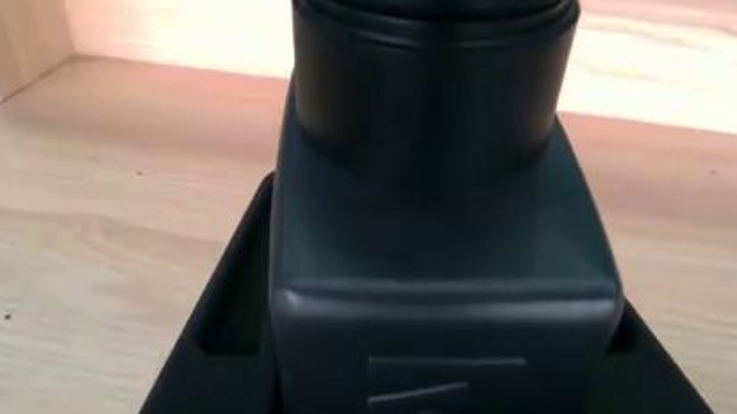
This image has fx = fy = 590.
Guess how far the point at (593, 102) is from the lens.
45.5 cm
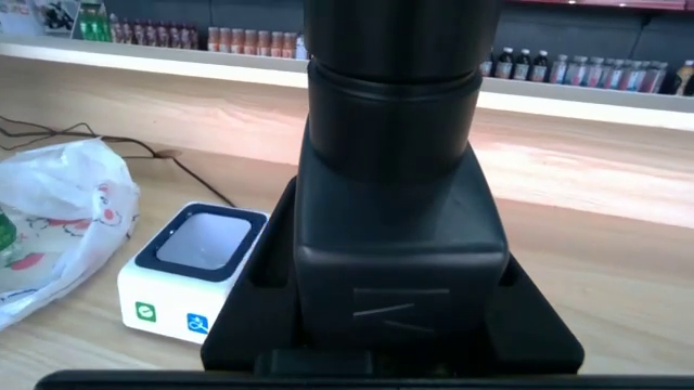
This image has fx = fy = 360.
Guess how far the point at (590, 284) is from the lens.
38.0 cm
